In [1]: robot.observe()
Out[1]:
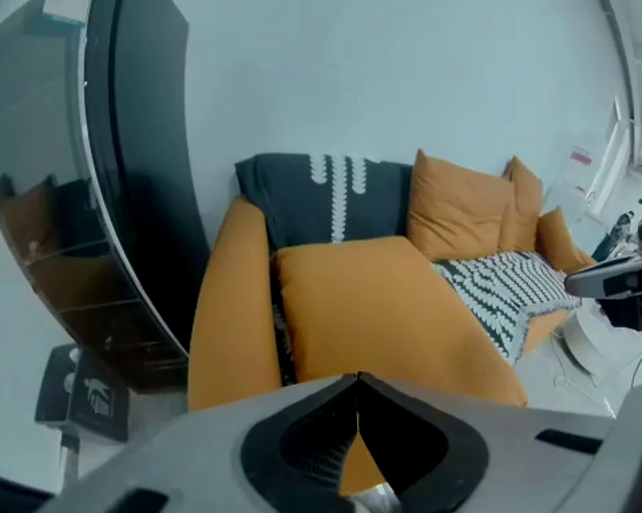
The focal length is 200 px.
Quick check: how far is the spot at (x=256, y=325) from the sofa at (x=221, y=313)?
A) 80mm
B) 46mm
B)
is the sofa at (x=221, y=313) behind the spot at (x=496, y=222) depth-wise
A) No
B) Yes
A)
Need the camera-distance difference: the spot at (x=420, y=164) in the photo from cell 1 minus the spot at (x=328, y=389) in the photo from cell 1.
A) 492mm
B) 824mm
A)
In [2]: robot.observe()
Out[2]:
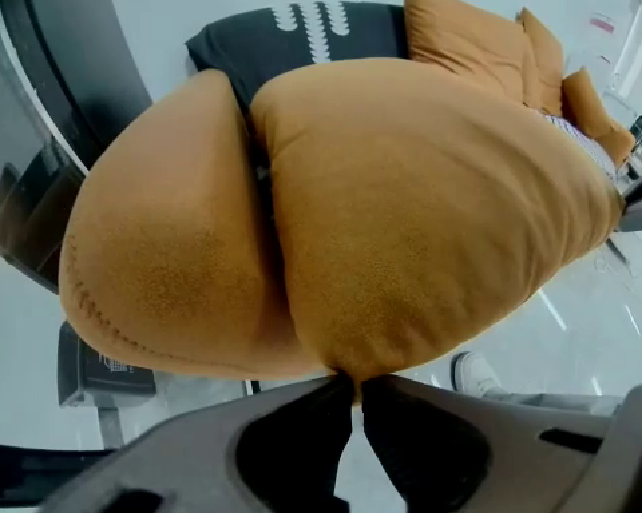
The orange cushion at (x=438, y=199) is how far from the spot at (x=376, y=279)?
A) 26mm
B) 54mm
B)
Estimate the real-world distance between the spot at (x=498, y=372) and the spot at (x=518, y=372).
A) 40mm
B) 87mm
B)
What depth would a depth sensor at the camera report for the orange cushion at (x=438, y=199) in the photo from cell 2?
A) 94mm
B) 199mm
A)
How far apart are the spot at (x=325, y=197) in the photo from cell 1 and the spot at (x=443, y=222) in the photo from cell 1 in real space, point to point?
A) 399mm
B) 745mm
A)
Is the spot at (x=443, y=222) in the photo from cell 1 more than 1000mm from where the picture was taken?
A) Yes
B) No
B)
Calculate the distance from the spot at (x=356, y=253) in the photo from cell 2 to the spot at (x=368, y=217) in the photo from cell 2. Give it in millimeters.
20mm
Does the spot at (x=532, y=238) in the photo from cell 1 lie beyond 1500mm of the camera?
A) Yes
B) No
B)
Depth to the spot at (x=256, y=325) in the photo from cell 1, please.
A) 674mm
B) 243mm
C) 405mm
B)
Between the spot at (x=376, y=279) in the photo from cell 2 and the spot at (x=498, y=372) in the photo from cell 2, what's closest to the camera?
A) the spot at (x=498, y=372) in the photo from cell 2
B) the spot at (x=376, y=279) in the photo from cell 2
B)
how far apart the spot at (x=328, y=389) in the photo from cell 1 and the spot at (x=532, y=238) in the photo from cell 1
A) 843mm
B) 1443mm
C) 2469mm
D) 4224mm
B)
